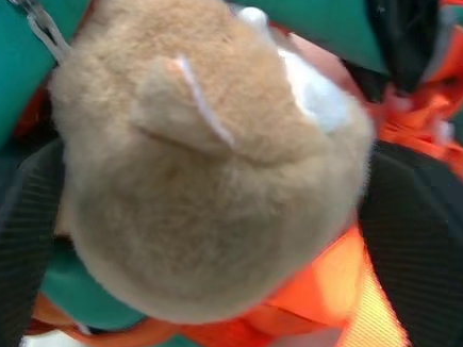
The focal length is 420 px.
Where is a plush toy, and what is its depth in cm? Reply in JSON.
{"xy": [216, 154], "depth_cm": 7.5}
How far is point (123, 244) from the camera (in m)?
0.082
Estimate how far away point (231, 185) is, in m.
0.075
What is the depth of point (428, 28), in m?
0.127
